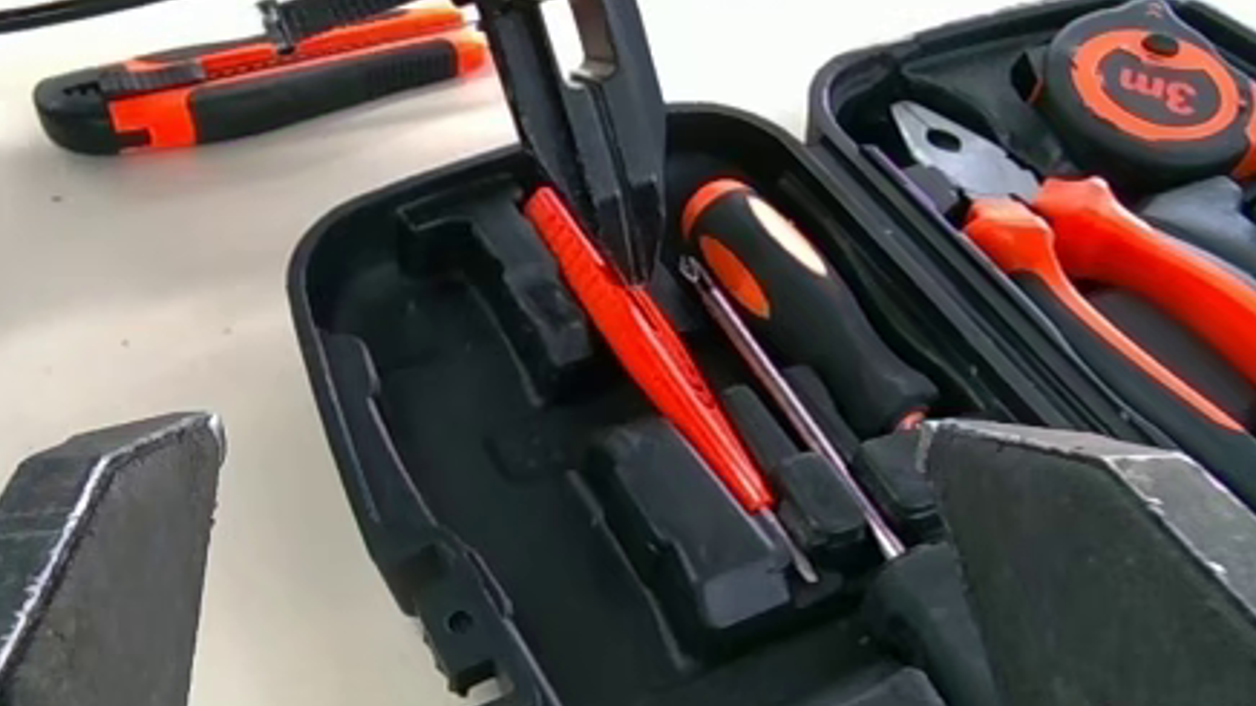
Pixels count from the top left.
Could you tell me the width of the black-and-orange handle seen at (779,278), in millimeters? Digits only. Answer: 22
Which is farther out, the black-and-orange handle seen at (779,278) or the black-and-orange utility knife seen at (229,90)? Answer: black-and-orange utility knife
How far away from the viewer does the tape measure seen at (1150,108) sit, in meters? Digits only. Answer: 0.301
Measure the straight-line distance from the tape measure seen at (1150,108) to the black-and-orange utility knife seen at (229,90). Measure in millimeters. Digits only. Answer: 252
